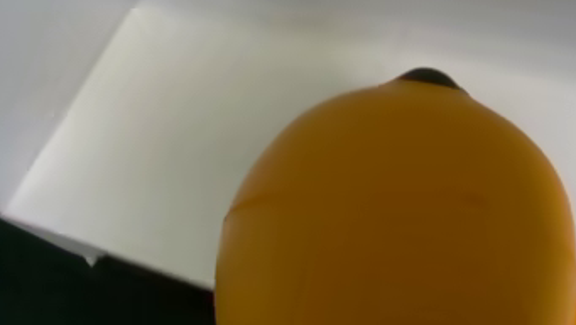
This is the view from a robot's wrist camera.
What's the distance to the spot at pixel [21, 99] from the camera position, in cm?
29.4 centimetres
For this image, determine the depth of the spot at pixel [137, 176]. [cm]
27.8 centimetres
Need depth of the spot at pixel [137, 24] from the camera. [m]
0.332 metres
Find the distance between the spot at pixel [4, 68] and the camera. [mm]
284 millimetres
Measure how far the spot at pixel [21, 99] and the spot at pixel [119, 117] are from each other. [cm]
4.5 centimetres
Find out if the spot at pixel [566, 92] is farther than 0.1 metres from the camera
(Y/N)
Y
